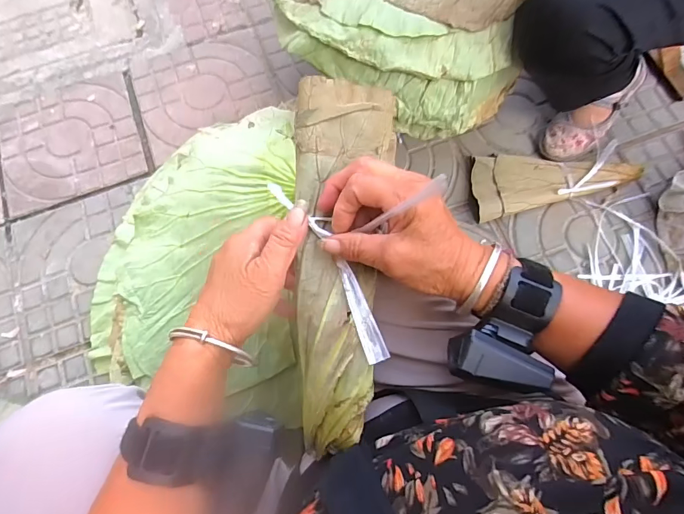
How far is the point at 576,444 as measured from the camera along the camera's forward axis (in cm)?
22.1

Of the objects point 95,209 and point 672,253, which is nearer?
point 672,253

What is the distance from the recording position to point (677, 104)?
2.605ft

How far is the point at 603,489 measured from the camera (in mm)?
195

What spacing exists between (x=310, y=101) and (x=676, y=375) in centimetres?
31.8

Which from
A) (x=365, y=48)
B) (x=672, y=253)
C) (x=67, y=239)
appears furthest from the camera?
(x=67, y=239)

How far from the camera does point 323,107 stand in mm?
334

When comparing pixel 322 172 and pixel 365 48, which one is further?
pixel 365 48

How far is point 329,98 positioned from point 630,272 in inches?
26.31

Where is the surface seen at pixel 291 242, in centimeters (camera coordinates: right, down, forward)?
(-3.7, -1.0, 29.8)

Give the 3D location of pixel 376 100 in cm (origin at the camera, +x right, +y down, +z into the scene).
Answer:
(2.9, -13.4, 34.8)

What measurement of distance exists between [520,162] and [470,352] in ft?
2.01

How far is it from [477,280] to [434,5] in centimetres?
43.7

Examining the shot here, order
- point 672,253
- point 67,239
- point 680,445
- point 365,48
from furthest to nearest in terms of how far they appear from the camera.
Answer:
point 67,239 → point 672,253 → point 365,48 → point 680,445

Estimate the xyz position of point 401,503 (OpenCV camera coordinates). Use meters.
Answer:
(0.033, 0.137, 0.227)

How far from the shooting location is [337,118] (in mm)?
337

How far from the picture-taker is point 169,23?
95.8 cm

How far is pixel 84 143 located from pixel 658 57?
1147 mm

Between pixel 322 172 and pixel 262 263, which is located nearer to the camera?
pixel 262 263

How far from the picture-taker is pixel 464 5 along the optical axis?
0.55 metres

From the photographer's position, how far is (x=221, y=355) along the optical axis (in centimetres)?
28.2

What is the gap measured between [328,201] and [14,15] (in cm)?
114.9

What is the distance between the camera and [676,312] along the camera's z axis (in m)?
0.27
